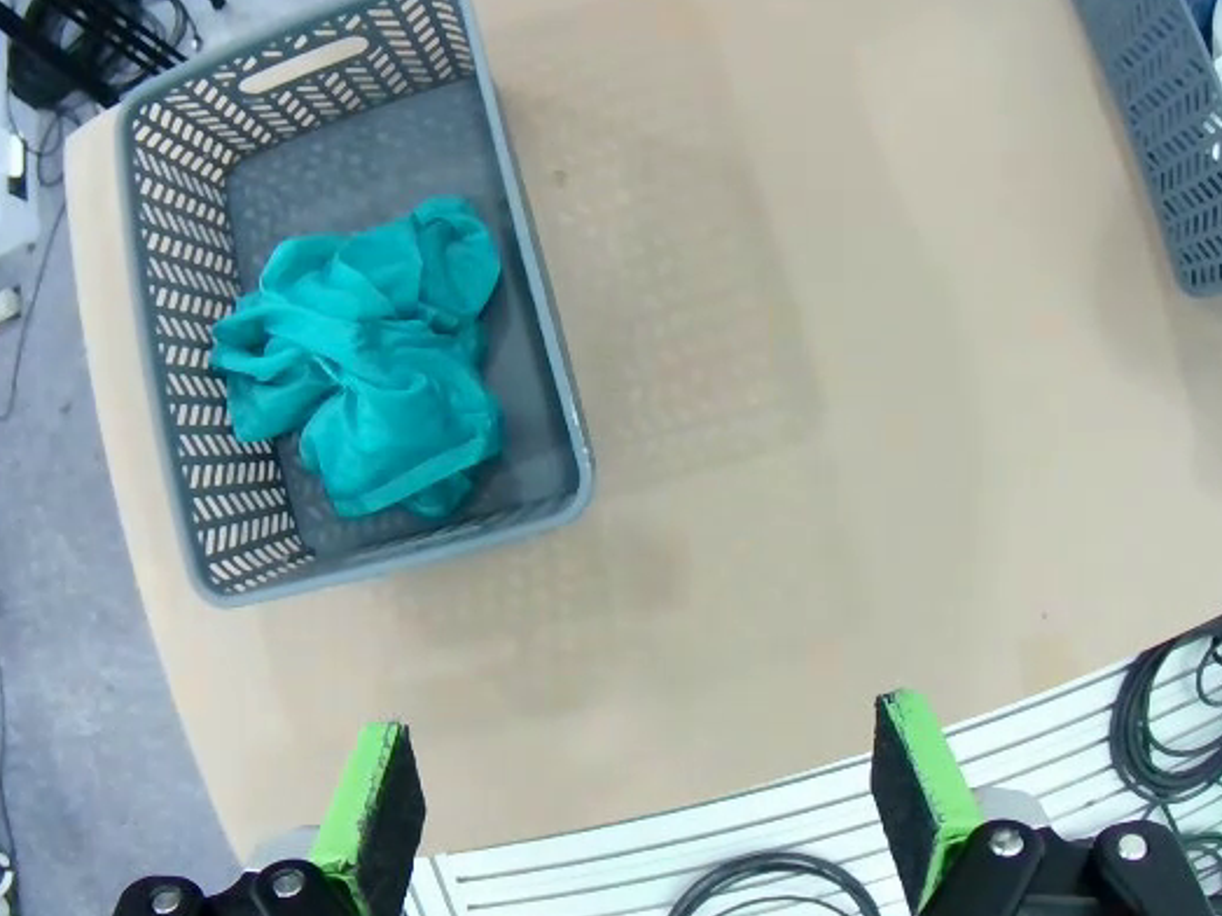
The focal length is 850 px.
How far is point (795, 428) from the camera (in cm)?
50.9
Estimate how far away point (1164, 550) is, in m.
0.491
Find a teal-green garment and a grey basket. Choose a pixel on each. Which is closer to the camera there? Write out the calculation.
Teal-green garment: pixel (356, 344), depth ≈ 40.0 cm
Grey basket: pixel (321, 125), depth ≈ 51.8 cm
Comparison: 40.0 < 51.8
Answer: teal-green garment
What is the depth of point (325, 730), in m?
0.536
